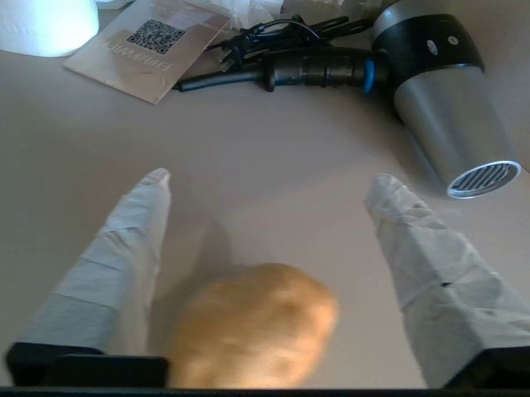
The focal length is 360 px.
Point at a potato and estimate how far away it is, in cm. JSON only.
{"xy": [254, 326], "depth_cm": 19.2}
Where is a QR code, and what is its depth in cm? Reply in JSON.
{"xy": [157, 36], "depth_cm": 38.4}
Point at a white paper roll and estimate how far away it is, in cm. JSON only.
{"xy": [41, 28], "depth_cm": 34.6}
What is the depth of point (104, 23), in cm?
39.0
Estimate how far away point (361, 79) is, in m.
0.354
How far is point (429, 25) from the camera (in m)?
0.331
